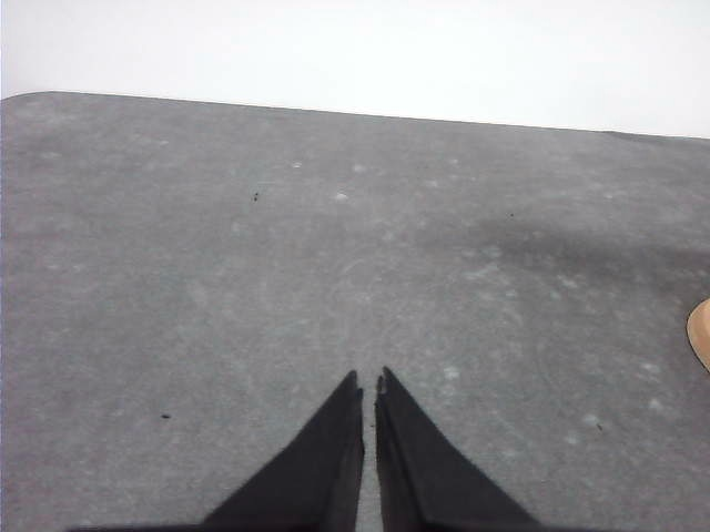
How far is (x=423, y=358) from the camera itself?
0.976ft

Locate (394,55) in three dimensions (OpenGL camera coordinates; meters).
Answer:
(0.032, 0.272, -0.656)

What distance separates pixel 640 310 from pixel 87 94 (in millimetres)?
694

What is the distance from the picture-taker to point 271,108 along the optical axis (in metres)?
0.691

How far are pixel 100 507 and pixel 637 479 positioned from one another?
0.787 ft

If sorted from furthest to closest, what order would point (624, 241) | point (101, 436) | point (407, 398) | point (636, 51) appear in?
1. point (636, 51)
2. point (624, 241)
3. point (101, 436)
4. point (407, 398)

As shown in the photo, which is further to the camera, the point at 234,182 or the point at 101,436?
the point at 234,182

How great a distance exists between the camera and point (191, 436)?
24.0 cm

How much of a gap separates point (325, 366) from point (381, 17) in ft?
1.652

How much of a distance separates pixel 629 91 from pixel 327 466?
2.489 feet

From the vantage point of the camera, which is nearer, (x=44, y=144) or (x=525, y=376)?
(x=525, y=376)

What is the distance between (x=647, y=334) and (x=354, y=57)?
1.618 ft

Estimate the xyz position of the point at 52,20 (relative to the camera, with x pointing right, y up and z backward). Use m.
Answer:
(-0.389, 0.301, -0.619)

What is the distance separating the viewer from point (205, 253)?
374 millimetres

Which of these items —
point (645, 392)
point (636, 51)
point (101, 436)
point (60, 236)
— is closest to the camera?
point (101, 436)

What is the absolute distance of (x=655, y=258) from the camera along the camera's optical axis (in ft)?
1.390

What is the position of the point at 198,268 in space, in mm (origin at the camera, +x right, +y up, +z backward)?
(-121, -2, -356)

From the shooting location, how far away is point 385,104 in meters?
0.693

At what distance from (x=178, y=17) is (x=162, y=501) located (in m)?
0.594

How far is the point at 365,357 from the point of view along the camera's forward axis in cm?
29.4

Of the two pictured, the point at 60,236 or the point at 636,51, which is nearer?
the point at 60,236

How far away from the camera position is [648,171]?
0.605 meters

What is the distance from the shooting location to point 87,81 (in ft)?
2.171
